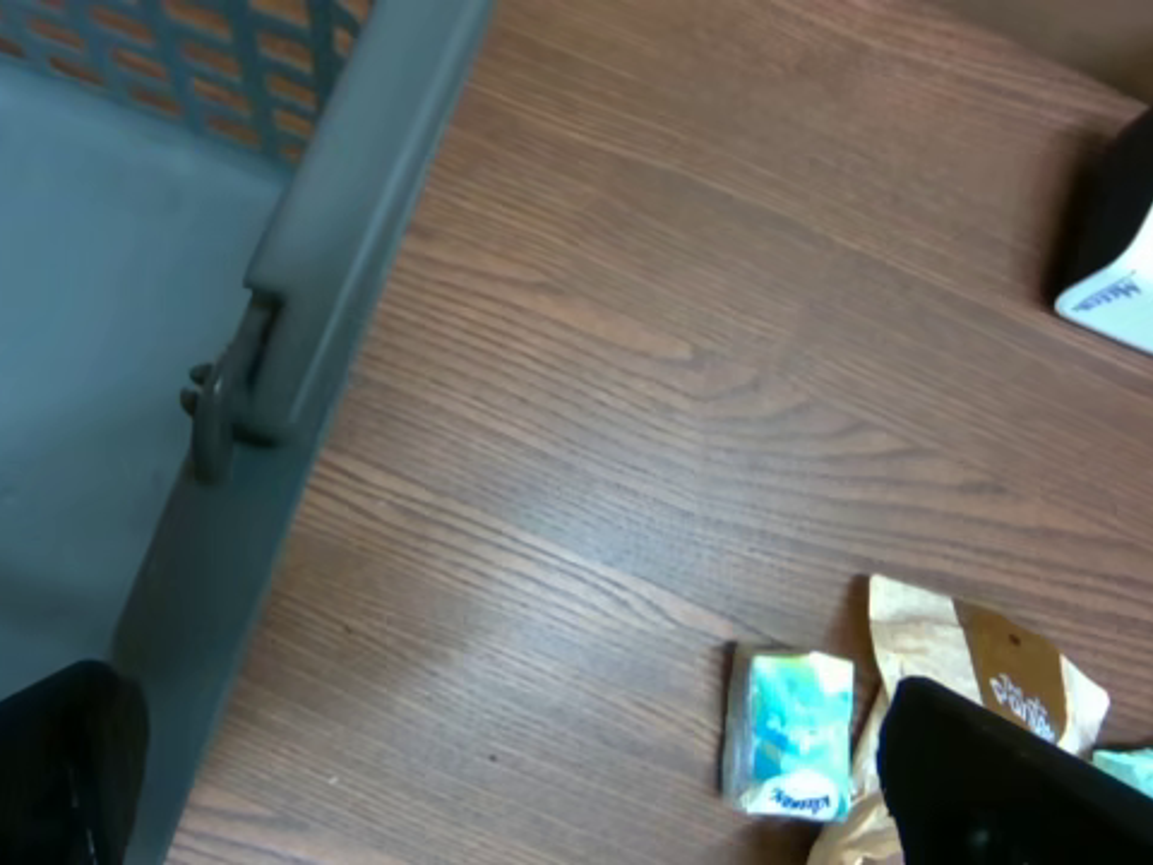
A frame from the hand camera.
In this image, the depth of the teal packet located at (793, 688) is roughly 35.5 centimeters.
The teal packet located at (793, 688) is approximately 5.5 centimeters in width.
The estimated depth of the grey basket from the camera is 35.0 centimeters.
